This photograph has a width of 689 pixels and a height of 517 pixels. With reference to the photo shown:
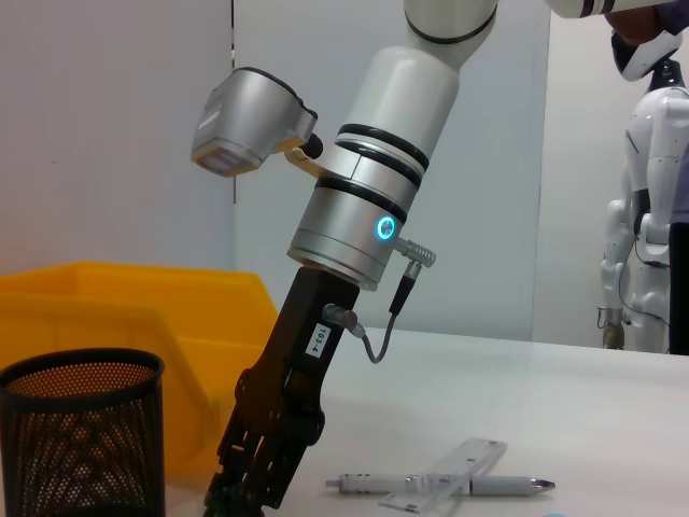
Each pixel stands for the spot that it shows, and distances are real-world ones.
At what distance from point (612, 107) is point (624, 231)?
0.551 meters

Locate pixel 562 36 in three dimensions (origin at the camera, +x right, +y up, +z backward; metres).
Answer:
(0.817, 0.815, -2.416)

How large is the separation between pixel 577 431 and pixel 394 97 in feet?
1.030

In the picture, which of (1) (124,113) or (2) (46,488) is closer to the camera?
(2) (46,488)

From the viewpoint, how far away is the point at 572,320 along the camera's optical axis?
2.534 metres

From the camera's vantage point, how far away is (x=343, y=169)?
0.377 metres

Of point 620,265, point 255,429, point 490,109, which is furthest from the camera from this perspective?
point 620,265

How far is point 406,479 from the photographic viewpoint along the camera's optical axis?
422 millimetres

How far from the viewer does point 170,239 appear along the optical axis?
759mm

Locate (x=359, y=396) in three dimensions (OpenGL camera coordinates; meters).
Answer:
(0.019, -0.125, -0.596)

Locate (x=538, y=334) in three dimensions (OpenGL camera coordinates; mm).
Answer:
(784, -295, -2580)

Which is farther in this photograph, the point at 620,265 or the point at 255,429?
the point at 620,265

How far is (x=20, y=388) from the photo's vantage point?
34.9 cm

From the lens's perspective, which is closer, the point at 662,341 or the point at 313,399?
the point at 313,399

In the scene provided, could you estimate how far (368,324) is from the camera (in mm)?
864

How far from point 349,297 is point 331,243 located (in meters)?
0.033

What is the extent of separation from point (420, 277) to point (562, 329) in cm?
188.7

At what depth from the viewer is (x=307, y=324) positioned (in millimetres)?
359

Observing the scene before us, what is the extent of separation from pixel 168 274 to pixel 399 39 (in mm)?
438

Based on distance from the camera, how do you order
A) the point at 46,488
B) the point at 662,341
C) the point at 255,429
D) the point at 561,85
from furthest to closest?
the point at 561,85, the point at 662,341, the point at 255,429, the point at 46,488

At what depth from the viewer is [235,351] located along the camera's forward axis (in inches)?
21.39

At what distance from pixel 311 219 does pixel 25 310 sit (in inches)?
8.74

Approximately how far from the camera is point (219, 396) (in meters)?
0.420
